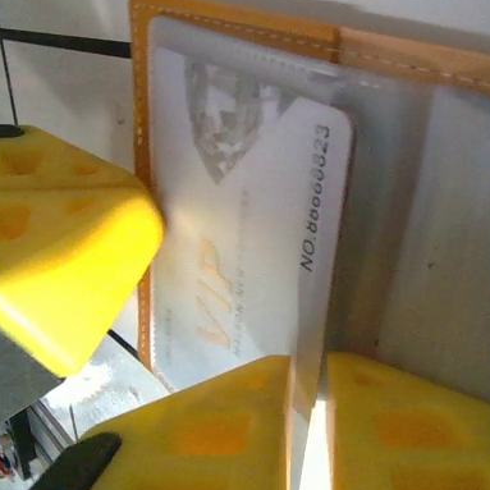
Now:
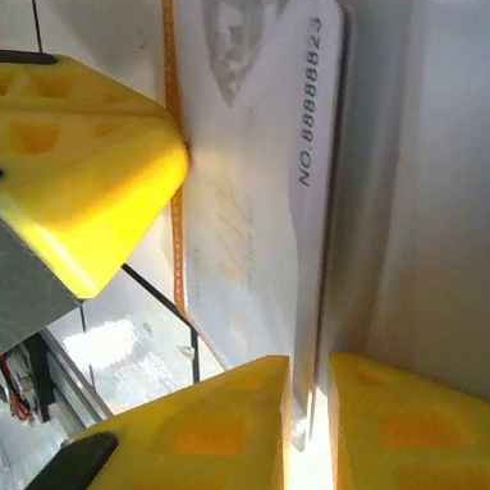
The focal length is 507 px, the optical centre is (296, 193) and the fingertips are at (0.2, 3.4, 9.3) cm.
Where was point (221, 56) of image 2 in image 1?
[209, 136]
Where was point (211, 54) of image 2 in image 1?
[196, 132]
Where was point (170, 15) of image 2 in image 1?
[143, 83]
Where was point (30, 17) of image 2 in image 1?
[2, 82]
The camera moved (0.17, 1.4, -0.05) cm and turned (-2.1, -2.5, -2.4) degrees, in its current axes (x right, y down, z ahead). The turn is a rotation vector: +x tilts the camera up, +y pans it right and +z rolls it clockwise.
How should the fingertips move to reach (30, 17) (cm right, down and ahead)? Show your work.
Match in image 1: (2, 82)
Lens distortion: small
With the camera's turn undone = (2, 82) rotated by (2.1, 2.5, 2.4) degrees = (34, 54)
Parallax in y = 54 - 17 = 37 px
Pixels from centre = 54 - 193 = -139 px
Depth = (focal length × move down - pixels from centre × move ahead) / parallax = (507 × 1.4 - (-139) × (-0.05)) / 37 = (709.8 - 6.95) / 37 = 702.85 / 37 = 19.0 cm
Right of the camera ≈ -10.1 cm
Down from the camera ≈ -6.7 cm
From the fingertips = (right, down, depth) - fingertips = (-10.1, -6.7, 19.0) - (0.2, 3.4, 9.3) = (-10.3, -10.1, 9.7) cm
Between the fingers? no
